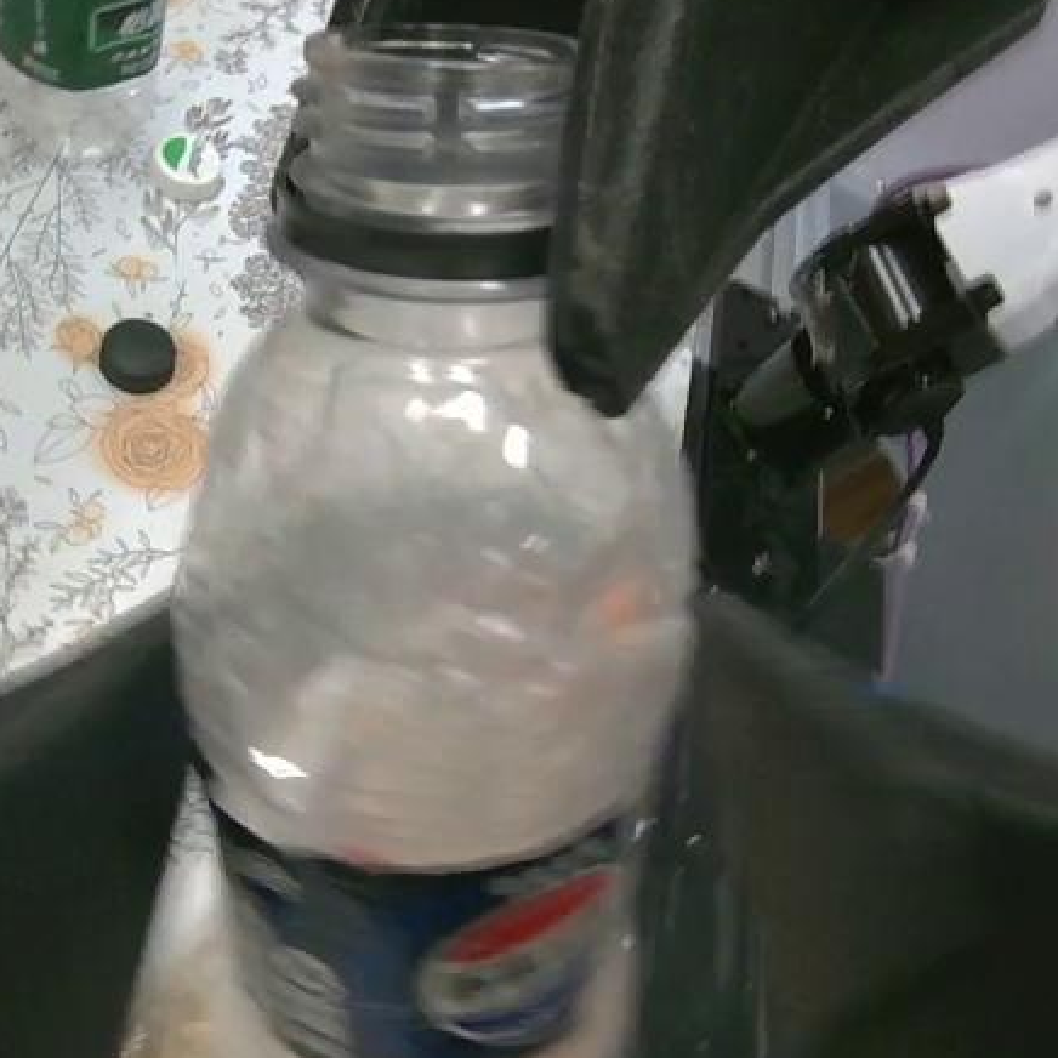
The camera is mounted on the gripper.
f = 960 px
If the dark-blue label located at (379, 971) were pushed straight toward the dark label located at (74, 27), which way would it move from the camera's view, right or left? left
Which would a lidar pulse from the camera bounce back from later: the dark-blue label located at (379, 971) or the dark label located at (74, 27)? the dark label
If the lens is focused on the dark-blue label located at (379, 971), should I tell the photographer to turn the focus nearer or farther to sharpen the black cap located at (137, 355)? farther
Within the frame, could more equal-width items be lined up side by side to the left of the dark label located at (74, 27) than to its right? no
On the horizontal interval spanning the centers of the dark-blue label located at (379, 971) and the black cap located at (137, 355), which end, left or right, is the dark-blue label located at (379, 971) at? right
